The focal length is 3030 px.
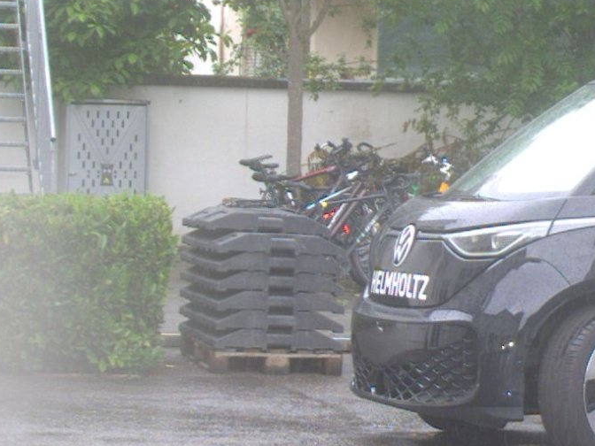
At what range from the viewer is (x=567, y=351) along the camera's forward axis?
14152 millimetres

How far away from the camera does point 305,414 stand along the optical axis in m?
15.7

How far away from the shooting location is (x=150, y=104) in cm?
3040

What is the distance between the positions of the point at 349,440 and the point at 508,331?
0.97 m

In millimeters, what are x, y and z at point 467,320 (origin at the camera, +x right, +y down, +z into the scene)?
(777, 444, 13825)

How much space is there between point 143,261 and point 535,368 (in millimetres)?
4315

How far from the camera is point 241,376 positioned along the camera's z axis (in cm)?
1789

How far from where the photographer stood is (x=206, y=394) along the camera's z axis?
16179mm

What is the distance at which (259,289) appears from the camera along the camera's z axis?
1809 cm

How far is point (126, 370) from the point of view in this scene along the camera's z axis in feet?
57.8

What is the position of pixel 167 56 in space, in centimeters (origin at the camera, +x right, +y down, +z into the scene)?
(-129, -165, 3022)

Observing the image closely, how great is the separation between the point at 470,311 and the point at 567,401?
621mm

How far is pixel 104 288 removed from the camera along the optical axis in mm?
17525

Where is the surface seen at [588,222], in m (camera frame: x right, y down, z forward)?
(1.32, 0.00, 13.80)

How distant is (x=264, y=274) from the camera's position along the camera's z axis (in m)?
18.1
